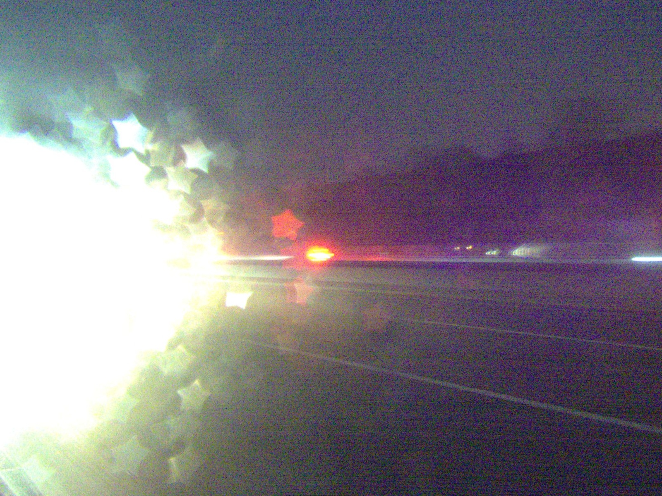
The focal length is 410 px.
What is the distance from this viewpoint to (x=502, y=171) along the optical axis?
46798 mm

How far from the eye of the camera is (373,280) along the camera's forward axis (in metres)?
16.1

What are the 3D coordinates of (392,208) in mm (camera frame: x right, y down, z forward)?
(7418, -4540, 49744)

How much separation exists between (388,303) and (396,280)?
324cm

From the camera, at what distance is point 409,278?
1512cm

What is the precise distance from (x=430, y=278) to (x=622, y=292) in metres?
5.44

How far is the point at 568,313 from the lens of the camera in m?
10.1

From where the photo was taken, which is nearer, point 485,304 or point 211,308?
point 211,308

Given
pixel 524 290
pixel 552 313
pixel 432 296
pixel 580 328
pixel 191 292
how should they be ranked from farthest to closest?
pixel 191 292, pixel 432 296, pixel 524 290, pixel 552 313, pixel 580 328

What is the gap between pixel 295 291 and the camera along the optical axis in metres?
17.1

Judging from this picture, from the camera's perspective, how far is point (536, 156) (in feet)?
147

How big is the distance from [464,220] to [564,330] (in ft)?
118

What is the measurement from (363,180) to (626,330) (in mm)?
53415

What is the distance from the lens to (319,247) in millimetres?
54104

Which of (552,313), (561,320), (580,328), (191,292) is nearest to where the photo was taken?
(580,328)

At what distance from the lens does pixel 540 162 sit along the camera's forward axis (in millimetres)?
44544

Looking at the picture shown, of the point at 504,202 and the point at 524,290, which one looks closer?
the point at 524,290

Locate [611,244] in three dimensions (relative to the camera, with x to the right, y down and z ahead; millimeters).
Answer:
(20721, -268, 31026)

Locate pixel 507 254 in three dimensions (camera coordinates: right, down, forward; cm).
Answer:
(1513, 57, 3582)

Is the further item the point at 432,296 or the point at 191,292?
the point at 191,292

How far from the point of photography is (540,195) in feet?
133

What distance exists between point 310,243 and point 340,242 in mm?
6185

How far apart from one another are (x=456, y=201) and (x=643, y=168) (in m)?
16.0
